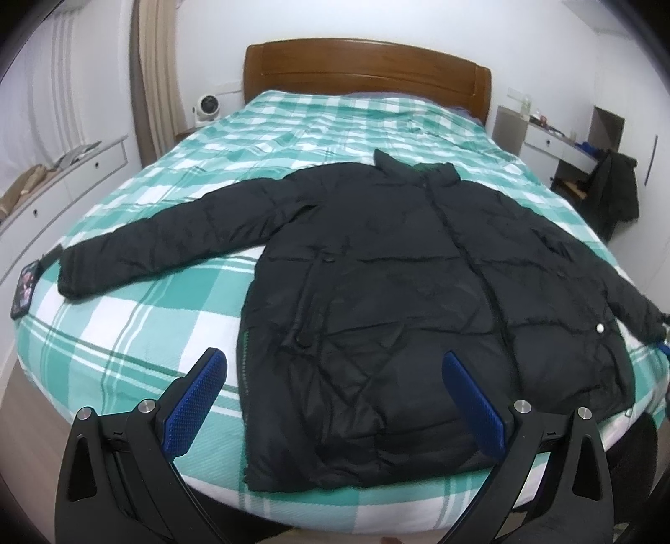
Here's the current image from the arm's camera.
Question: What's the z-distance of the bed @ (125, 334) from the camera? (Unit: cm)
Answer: 22.1 centimetres

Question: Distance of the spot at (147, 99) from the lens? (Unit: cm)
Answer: 121.9 centimetres

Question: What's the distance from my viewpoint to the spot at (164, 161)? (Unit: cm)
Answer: 70.1 centimetres

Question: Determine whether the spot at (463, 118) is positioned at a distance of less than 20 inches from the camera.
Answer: no

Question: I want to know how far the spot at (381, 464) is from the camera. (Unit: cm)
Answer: 15.2 centimetres

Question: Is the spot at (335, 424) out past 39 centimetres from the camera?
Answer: no

